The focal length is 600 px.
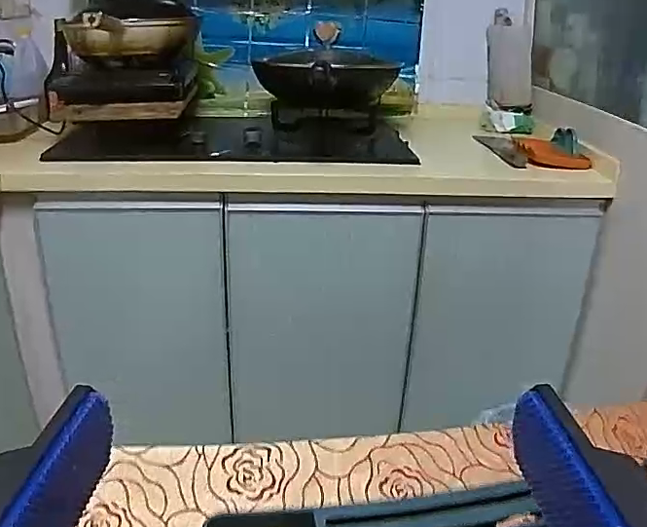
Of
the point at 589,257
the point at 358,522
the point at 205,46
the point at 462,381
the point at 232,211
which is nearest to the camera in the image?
the point at 358,522

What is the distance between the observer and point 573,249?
1.149 metres

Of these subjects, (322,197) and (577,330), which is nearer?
(322,197)

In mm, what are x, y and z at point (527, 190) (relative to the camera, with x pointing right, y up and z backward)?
(388, 136, -1087)

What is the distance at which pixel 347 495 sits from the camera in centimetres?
50.1

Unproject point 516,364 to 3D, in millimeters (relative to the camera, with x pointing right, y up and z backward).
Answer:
(421, -223, -1254)

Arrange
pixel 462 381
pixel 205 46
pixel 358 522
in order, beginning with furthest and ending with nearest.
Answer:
1. pixel 205 46
2. pixel 462 381
3. pixel 358 522

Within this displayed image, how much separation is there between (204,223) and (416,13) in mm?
840

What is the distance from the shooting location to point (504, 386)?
4.188 ft

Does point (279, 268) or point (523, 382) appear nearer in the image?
point (279, 268)

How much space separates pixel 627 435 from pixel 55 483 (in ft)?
2.026

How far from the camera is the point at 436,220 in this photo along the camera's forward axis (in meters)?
1.099

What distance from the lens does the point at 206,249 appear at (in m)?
1.089

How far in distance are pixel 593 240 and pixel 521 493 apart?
0.976 metres

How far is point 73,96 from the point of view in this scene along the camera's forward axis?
1.094 metres

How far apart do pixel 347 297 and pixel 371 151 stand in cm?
29.4

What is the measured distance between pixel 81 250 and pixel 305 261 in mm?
427

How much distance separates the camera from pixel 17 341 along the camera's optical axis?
1.131m

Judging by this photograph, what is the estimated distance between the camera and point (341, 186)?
1.061 m

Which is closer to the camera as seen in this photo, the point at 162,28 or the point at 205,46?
the point at 162,28

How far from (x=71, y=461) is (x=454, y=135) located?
4.484 ft

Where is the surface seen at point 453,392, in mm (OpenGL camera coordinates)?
(285, -281, -1271)

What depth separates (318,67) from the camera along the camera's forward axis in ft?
3.606
